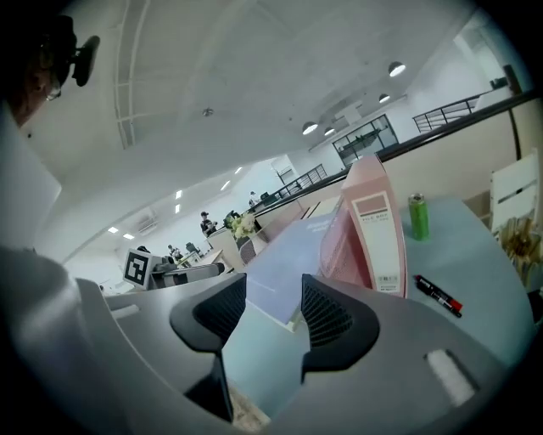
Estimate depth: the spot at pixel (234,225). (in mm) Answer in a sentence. The estimated depth of the spot at pixel (234,225) from the camera is 800 millimetres.
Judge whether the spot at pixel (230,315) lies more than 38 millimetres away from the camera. yes
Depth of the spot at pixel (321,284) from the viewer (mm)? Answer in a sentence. The depth of the spot at pixel (321,284) is 81 millimetres.
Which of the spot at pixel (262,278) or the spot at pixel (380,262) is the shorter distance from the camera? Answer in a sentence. Of the spot at pixel (262,278) and the spot at pixel (380,262), nearest the camera position is the spot at pixel (380,262).
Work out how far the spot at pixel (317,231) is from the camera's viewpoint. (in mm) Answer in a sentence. In this image, the depth of the spot at pixel (317,231) is roughly 266 millimetres.
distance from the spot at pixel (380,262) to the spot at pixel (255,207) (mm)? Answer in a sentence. Between the spot at pixel (380,262) and the spot at pixel (255,207), the distance is 3324 millimetres.
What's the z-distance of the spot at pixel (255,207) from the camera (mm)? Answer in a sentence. The spot at pixel (255,207) has a depth from the camera of 3408 millimetres.
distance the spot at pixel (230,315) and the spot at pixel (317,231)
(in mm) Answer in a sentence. Between the spot at pixel (230,315) and the spot at pixel (317,231), the distance is 232 millimetres.
